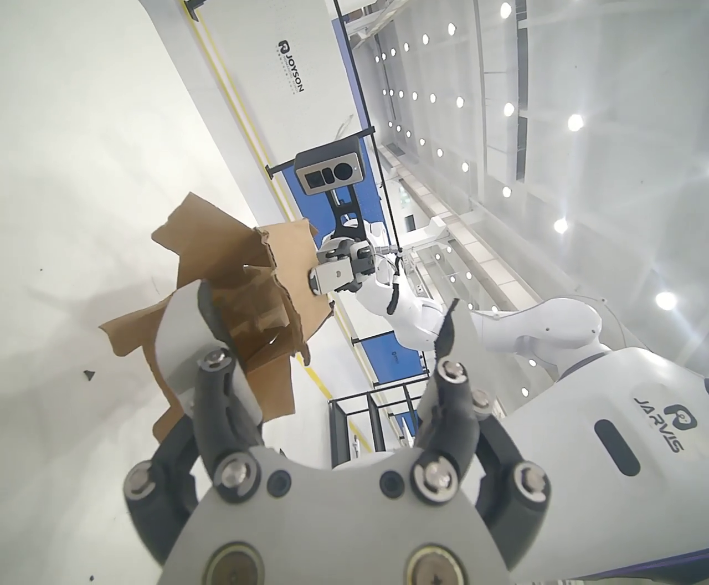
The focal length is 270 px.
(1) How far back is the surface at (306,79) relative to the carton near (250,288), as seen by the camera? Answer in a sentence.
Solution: I'd say 216 centimeters.
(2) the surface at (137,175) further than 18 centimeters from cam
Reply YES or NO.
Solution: YES
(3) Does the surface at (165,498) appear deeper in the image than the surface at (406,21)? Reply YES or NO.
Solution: NO
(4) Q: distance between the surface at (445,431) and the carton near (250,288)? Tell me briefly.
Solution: roughly 13 centimeters
